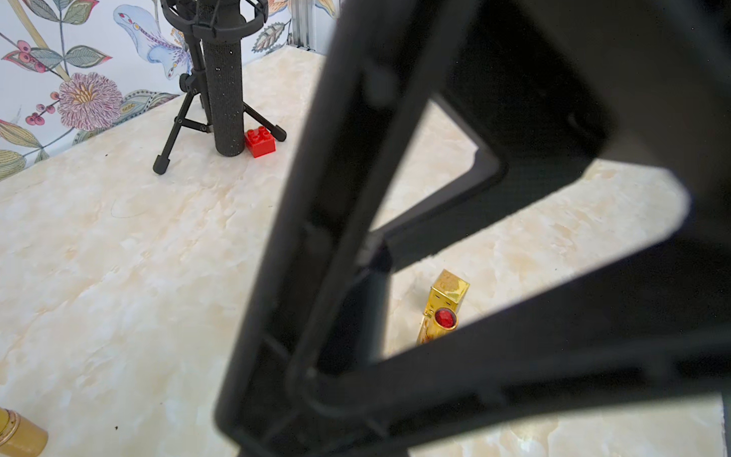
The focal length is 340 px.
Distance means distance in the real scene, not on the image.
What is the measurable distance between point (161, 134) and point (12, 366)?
1.052ft

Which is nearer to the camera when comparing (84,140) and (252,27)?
(252,27)

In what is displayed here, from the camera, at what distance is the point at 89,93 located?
449 millimetres

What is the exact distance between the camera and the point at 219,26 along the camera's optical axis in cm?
28.4

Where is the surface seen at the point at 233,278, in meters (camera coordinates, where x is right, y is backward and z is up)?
(-0.127, -0.311, -0.044)

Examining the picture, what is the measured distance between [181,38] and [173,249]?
40.7 cm

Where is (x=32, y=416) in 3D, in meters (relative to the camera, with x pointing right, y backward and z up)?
(-0.238, -0.219, -0.126)

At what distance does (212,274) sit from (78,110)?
14.58 inches

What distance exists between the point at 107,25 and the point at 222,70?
265 millimetres

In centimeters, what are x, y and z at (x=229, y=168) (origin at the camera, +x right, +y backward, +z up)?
(-17.7, -41.8, 7.4)

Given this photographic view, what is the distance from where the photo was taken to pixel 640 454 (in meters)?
0.254

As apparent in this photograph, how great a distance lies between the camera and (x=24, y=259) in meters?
0.301

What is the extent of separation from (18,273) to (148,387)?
191mm

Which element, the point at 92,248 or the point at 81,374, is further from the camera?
the point at 92,248

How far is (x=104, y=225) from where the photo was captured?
1.112ft

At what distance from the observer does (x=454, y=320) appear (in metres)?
0.238

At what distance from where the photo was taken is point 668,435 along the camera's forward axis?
10.39 inches

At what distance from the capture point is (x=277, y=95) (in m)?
0.554

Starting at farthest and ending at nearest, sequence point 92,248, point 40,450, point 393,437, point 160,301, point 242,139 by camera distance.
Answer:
1. point 242,139
2. point 92,248
3. point 160,301
4. point 40,450
5. point 393,437

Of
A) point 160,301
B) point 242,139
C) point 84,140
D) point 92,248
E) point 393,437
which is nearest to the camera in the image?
point 393,437

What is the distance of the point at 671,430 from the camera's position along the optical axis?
10.51 inches

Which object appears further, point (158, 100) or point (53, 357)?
point (158, 100)

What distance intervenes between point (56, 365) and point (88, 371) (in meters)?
0.028
